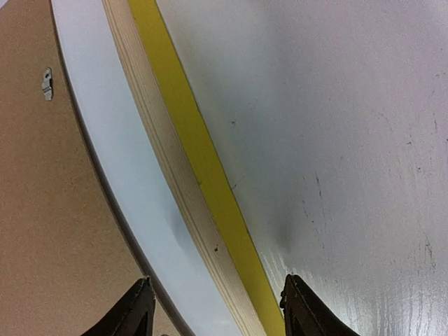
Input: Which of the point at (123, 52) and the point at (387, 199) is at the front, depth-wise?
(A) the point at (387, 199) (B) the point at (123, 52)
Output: (A) the point at (387, 199)
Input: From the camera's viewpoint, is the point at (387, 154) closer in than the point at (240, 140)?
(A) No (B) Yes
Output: (B) Yes
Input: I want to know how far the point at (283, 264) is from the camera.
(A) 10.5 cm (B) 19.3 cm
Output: (A) 10.5 cm
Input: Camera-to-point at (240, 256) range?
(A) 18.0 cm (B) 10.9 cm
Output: (B) 10.9 cm
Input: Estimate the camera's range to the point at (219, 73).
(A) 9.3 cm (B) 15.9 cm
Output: (A) 9.3 cm
